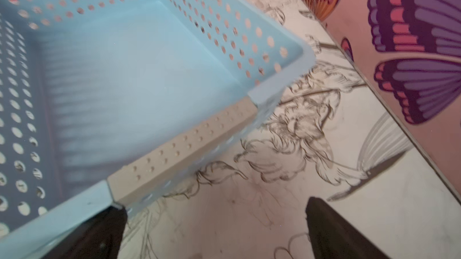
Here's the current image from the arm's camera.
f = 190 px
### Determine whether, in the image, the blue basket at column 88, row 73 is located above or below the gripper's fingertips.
above

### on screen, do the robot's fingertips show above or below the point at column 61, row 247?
above

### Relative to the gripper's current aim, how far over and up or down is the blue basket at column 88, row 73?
6.0 in to the left / 0.4 in up

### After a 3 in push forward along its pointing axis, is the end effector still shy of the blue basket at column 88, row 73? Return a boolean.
true

